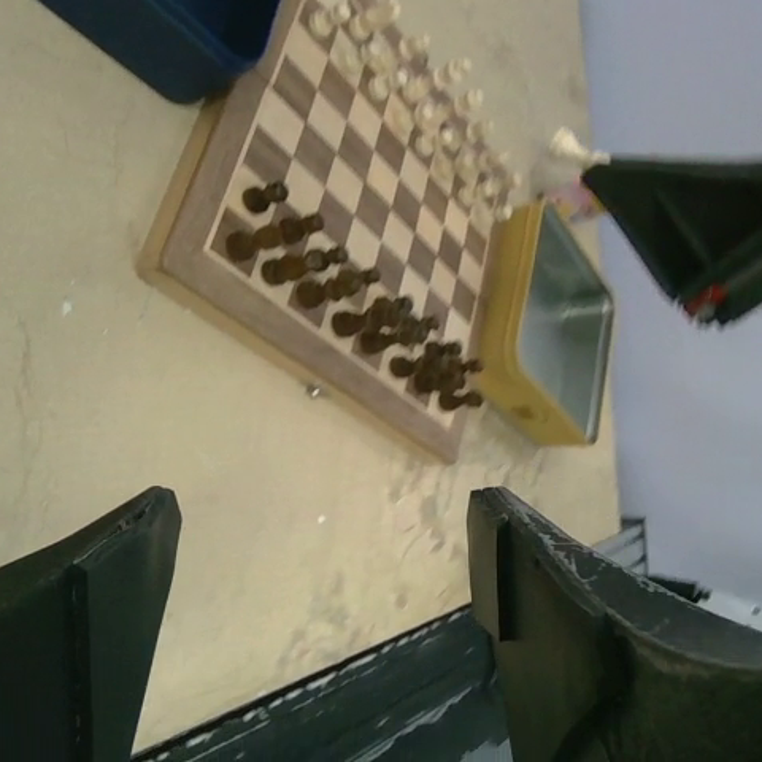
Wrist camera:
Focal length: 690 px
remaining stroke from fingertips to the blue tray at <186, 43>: 27.6 centimetres
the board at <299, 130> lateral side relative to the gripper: left
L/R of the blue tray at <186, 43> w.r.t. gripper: left
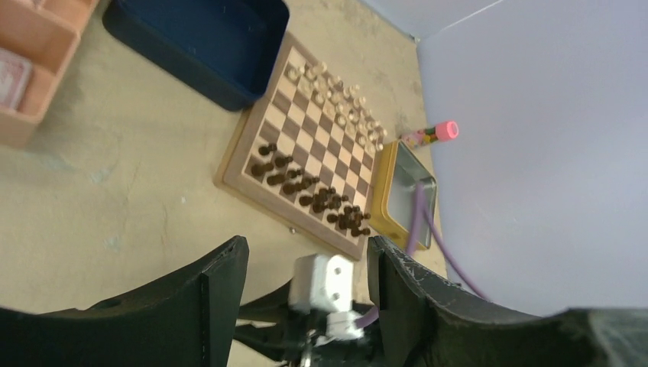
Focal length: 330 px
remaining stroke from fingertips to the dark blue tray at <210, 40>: 36.8 centimetres
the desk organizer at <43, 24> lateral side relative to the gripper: left
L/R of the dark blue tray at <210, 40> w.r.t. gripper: left
